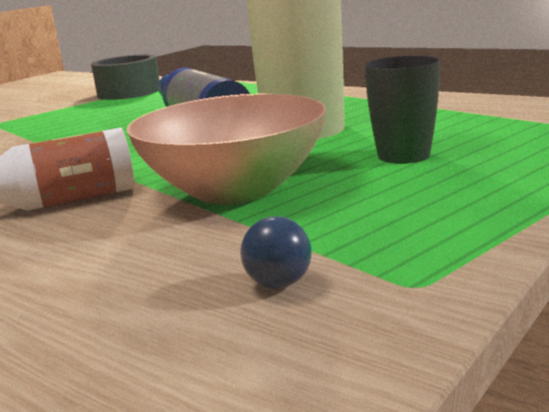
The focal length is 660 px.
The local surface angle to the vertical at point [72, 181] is 7°.
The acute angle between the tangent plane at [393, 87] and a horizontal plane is 87°.
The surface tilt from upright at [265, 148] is 15°.
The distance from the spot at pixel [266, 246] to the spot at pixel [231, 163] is 0.112 m.
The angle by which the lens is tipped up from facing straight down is 69°.
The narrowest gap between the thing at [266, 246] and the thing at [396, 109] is 0.195 m.
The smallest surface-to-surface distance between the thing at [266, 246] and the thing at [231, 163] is 0.078 m.
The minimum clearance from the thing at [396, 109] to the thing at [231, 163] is 0.047 m.
